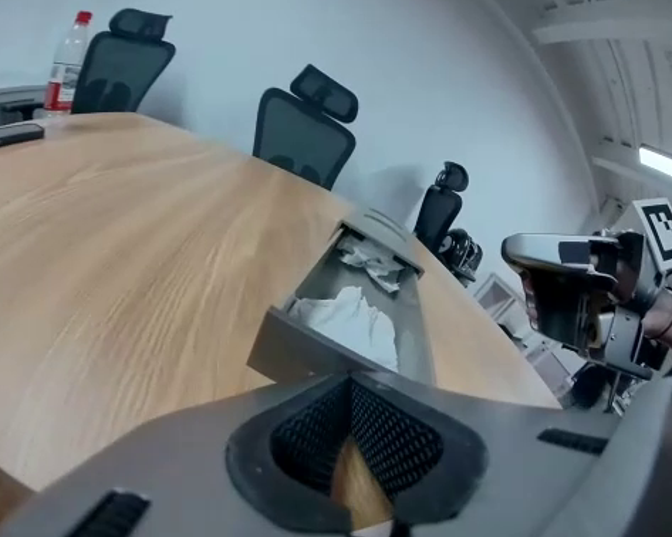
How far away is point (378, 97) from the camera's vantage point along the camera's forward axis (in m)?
1.19

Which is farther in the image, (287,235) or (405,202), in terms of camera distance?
(405,202)

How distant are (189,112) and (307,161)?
93.8 cm

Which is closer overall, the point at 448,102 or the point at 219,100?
the point at 219,100

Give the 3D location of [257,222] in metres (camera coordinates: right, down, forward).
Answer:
(-0.109, -0.065, 0.288)

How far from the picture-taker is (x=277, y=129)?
0.81 metres

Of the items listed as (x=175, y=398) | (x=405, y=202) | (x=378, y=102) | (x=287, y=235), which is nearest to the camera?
(x=175, y=398)

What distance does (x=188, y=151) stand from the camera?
398 mm

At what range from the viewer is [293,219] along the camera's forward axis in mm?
362

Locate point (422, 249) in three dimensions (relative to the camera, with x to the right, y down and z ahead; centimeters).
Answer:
(31.3, -7.0, 73.8)

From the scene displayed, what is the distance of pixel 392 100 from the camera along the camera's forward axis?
47.69 inches

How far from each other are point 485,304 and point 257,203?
3.32 metres

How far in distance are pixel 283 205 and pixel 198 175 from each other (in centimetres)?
16.2

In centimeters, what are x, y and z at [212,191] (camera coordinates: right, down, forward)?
(-19.2, -12.0, 29.8)

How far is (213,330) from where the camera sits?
0.13m

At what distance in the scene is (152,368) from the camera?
0.09 meters

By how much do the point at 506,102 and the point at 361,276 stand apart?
2208mm

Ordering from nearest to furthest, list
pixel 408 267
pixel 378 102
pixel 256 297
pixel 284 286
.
pixel 256 297, pixel 284 286, pixel 408 267, pixel 378 102

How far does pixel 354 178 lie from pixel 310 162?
1.951 feet

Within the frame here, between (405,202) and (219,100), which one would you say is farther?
(405,202)

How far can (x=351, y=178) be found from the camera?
1485 mm

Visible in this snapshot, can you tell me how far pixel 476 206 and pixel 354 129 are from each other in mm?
1341

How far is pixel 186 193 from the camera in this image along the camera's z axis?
252 mm
